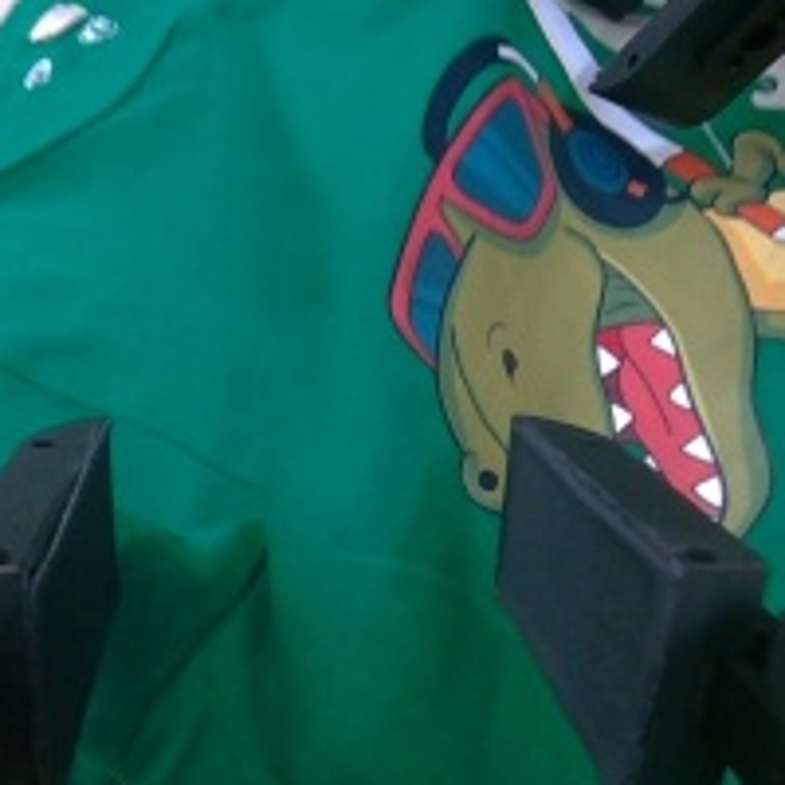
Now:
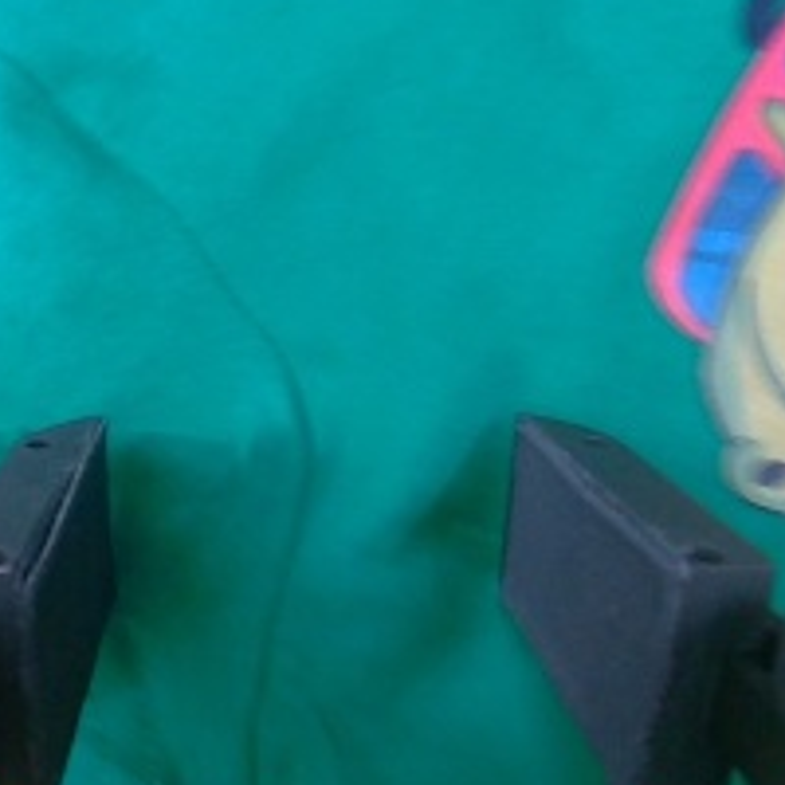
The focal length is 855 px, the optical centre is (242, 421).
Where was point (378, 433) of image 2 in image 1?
hidden
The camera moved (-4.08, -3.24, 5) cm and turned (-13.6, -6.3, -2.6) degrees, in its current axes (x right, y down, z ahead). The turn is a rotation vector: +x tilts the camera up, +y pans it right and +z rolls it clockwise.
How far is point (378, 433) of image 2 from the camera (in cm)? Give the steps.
Same point in image 1: hidden, so can't triangulate
Estimated depth ≈ 11.4 cm
